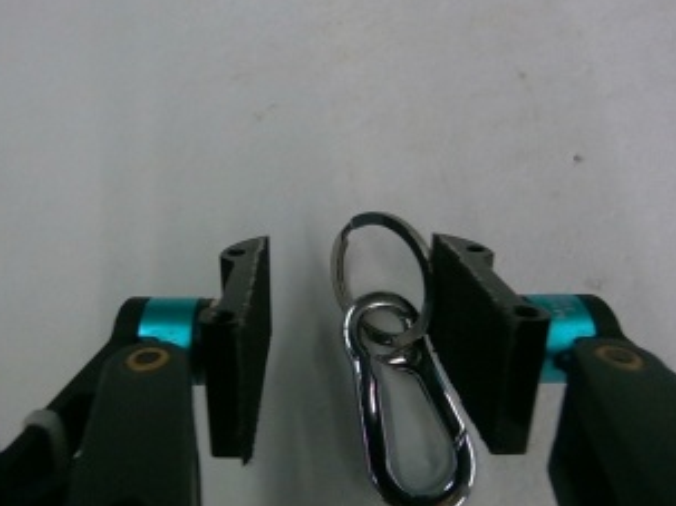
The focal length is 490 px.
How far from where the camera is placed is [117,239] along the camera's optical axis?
0.126m

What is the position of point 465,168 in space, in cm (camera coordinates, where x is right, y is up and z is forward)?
(3.2, 2.2, 12.6)

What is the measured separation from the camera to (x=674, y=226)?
4.71 inches

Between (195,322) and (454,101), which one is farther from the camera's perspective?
(454,101)

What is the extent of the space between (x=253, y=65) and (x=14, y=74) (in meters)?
0.076

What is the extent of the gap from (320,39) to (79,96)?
0.241 ft

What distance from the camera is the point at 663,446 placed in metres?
0.052

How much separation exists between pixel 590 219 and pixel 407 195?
4.4cm

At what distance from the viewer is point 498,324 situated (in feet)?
0.234

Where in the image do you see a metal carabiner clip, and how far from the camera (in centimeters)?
[409,444], 10.8 centimeters

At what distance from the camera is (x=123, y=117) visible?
0.136 metres

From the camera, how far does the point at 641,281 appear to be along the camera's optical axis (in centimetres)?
11.6

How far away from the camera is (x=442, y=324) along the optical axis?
92mm

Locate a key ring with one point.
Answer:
(378,268)

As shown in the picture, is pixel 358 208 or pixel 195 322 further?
pixel 358 208

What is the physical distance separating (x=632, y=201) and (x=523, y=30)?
0.055 m

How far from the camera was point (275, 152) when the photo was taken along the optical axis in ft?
0.428

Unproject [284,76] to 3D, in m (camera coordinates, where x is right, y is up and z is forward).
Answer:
(-0.015, 0.050, 0.137)

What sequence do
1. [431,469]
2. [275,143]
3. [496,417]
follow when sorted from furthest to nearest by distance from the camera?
1. [275,143]
2. [431,469]
3. [496,417]
